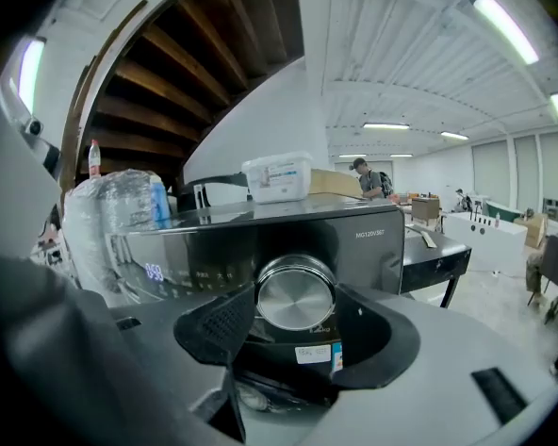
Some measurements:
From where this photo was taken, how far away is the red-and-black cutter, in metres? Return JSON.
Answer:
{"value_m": null}
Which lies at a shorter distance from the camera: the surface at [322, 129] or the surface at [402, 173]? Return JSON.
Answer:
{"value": "surface at [322, 129]"}
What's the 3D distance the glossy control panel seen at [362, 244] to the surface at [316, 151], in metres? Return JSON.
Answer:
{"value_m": 1.71}
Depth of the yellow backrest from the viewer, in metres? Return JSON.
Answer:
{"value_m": null}
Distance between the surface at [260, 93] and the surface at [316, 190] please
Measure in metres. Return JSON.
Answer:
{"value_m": 1.40}
